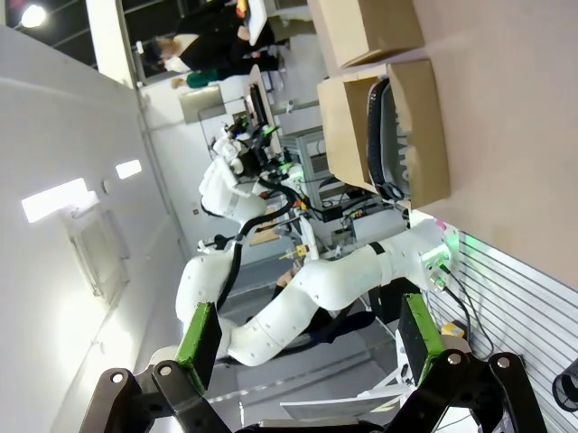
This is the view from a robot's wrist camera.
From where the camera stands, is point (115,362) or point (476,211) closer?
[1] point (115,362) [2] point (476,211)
2
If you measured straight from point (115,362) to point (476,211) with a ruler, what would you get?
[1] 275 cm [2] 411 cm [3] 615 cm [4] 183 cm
1
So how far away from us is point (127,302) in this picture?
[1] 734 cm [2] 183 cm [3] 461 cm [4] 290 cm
4
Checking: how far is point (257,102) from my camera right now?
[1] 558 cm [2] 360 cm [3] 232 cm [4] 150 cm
3
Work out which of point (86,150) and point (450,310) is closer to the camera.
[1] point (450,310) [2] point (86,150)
1
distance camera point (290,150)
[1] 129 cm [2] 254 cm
2
